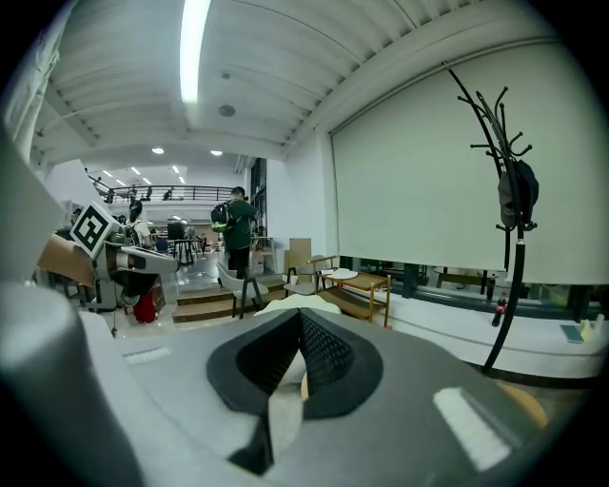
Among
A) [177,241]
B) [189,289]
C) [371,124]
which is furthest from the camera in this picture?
[177,241]

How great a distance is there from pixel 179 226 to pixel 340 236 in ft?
13.234

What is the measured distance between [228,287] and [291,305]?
2.147ft

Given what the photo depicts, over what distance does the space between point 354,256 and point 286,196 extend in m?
1.730

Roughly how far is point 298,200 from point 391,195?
1479 mm

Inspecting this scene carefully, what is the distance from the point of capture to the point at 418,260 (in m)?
1.051

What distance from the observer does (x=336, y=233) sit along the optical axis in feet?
6.182

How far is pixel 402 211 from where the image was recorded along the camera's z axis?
116.9 cm

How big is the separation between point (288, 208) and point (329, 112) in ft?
5.581

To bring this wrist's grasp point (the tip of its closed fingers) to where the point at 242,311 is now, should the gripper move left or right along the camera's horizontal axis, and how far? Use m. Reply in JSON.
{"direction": "left", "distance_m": 0.591}

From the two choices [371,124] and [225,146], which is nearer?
[371,124]

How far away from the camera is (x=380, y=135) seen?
125.6 centimetres

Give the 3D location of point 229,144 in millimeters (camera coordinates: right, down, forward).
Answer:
(-1243, -1582, 2106)

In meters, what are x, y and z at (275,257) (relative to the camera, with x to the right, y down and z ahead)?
(-0.508, 0.433, 2.765)

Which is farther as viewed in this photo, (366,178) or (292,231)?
(292,231)

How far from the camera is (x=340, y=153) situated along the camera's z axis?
5.858 feet

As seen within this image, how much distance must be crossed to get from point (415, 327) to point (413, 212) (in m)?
0.974

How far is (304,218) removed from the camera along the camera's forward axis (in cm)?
222.6

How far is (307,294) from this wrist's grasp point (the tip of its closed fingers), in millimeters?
1429

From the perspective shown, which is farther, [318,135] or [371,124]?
[318,135]

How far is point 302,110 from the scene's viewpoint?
5.777ft

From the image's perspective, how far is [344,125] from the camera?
1635 millimetres

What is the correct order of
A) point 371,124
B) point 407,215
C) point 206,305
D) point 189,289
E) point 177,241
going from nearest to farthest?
point 407,215 < point 371,124 < point 206,305 < point 189,289 < point 177,241

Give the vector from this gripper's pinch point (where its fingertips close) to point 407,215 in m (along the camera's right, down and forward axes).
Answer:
(0.968, -0.231, 1.019)

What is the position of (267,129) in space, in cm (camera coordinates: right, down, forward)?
(-57.5, -180.5, 211.4)

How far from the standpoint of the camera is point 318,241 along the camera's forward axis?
6.439 feet

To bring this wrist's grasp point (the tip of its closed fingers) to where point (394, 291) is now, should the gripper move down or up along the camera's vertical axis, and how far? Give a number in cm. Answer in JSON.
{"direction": "down", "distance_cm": 55.3}
